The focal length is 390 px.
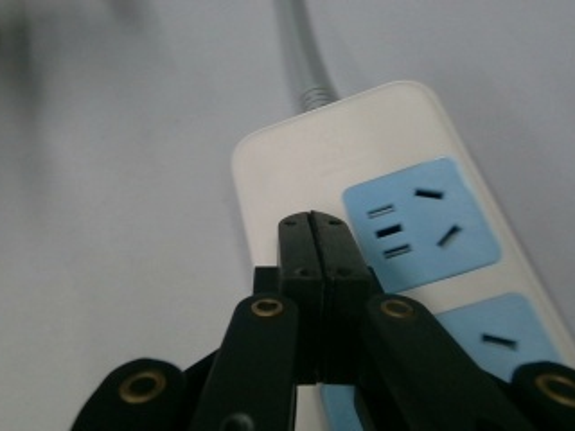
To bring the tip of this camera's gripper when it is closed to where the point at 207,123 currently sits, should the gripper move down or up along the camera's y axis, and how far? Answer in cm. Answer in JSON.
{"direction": "up", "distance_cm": 4.9}

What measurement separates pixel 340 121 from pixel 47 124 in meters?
0.16

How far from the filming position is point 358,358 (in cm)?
7.1

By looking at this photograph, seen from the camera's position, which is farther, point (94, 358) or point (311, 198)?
point (94, 358)

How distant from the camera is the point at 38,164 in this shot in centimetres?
19.2

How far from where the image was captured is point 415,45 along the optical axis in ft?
0.56

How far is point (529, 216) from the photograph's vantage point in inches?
5.27

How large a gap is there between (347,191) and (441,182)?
2.6cm

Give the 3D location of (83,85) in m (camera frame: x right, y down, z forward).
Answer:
(-0.111, -0.071, 0.207)

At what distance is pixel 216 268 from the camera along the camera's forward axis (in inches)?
5.89

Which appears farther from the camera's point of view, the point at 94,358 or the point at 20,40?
the point at 20,40

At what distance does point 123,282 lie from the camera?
0.16 m

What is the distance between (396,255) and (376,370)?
49 mm

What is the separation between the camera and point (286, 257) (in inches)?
3.13

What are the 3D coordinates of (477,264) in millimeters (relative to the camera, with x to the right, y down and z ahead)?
(49, 13, 103)

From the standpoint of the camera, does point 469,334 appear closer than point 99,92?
Yes

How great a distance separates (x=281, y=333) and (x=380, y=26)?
0.531 ft

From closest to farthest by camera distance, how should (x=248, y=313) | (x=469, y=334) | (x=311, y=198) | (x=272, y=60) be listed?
(x=248, y=313), (x=469, y=334), (x=311, y=198), (x=272, y=60)

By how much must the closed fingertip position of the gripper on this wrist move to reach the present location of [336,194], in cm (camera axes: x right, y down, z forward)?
(1.1, -1.3, 0.6)

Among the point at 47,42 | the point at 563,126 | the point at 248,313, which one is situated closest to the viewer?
the point at 248,313

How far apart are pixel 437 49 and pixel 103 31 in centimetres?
18.2

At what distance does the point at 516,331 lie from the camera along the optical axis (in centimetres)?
9.5

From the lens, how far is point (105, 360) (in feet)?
0.47

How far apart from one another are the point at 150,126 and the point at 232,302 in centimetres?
9.7

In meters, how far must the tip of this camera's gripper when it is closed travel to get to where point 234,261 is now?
0.04

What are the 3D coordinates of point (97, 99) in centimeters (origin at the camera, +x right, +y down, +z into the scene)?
(-10.0, -6.1, 20.0)

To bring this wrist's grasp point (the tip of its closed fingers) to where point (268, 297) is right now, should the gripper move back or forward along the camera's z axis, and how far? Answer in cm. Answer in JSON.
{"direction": "back", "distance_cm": 4.0}
